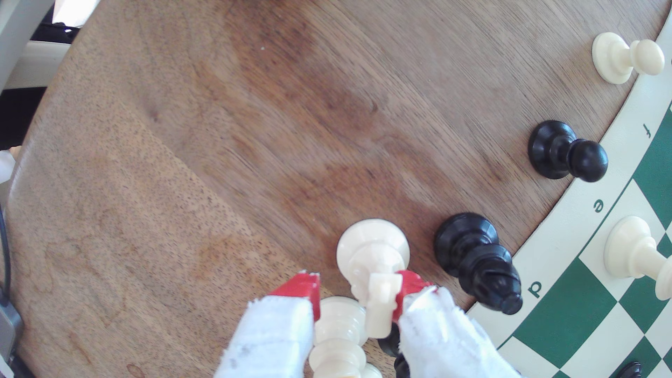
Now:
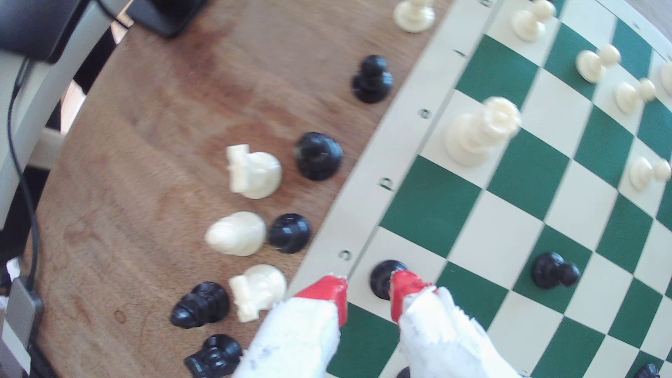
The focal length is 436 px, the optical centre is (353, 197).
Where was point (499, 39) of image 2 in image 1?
out of view
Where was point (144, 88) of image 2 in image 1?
[175, 55]
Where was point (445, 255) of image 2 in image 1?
[560, 366]
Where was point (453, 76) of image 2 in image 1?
[638, 162]
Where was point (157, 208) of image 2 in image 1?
[192, 260]
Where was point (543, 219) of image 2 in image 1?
[646, 331]
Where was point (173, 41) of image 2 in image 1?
out of view
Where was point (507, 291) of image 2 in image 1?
out of view
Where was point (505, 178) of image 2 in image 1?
[638, 290]
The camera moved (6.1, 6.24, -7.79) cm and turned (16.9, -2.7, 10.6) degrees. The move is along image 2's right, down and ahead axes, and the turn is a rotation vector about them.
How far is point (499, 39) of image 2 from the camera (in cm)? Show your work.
In image 1: out of view, so can't triangulate
Estimated depth ≈ 19.8 cm
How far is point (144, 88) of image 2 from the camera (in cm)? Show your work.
In image 1: (175, 55)
Lens distortion: too large to triangulate
Estimated depth ≈ 20.4 cm
